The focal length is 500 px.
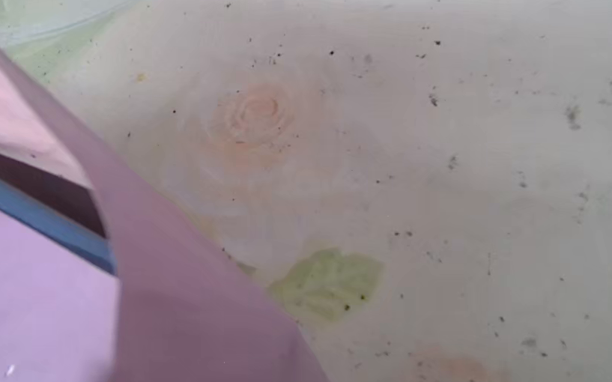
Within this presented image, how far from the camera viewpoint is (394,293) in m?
0.222

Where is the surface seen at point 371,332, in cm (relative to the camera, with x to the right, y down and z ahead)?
(2.3, 5.2, 21.8)

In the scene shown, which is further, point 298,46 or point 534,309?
point 298,46

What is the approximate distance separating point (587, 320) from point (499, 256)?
0.033 metres

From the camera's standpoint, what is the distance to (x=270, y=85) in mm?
274

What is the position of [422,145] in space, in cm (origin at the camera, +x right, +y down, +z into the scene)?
(4.9, -2.0, 24.2)

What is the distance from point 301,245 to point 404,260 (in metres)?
0.044

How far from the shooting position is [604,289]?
0.208m

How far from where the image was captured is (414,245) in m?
0.227

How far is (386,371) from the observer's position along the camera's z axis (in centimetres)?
21.2

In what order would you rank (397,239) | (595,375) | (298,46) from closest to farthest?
(595,375) → (397,239) → (298,46)

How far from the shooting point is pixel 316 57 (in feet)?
0.897

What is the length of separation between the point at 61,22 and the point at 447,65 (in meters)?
0.270

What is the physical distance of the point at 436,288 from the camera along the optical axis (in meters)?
0.219

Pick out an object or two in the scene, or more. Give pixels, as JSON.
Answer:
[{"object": "gift box", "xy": [19, 200]}]

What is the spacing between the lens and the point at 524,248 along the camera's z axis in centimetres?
21.8

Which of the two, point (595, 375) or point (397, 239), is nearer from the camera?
point (595, 375)

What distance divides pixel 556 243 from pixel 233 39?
0.187m
